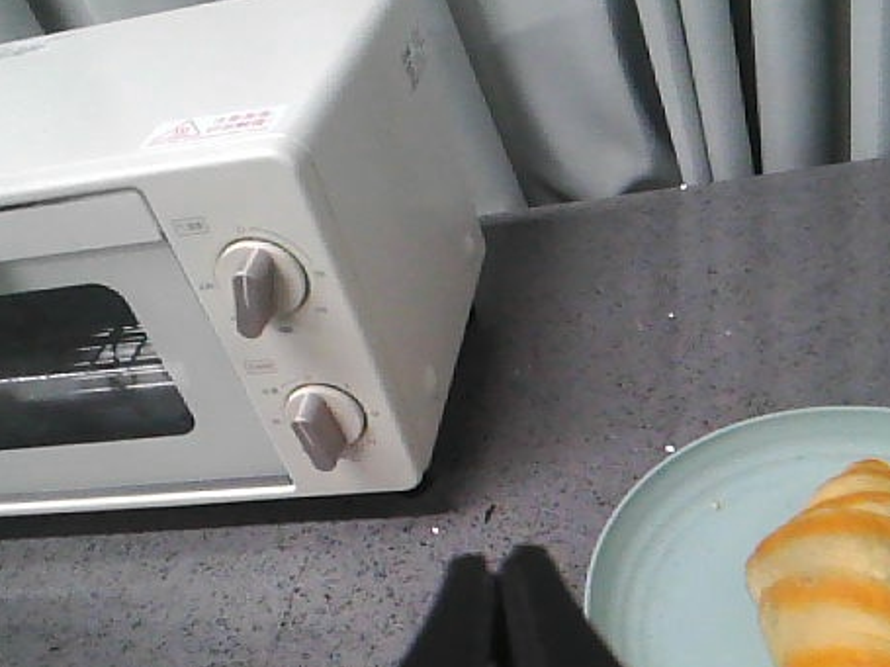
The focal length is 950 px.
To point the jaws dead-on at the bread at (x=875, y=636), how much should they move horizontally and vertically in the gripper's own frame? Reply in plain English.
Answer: You'd go 124 millimetres to the right and 126 millimetres down.
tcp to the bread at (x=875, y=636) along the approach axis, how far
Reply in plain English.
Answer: 166 millimetres or so.
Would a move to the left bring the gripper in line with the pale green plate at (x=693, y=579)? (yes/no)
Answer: No
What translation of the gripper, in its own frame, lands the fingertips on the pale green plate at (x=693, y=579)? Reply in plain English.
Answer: The hand-frame displacement from the fingertips to the pale green plate at (x=693, y=579) is 82 millimetres to the right, 154 millimetres down and 243 millimetres forward.
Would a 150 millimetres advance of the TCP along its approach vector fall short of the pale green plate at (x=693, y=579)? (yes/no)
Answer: Yes
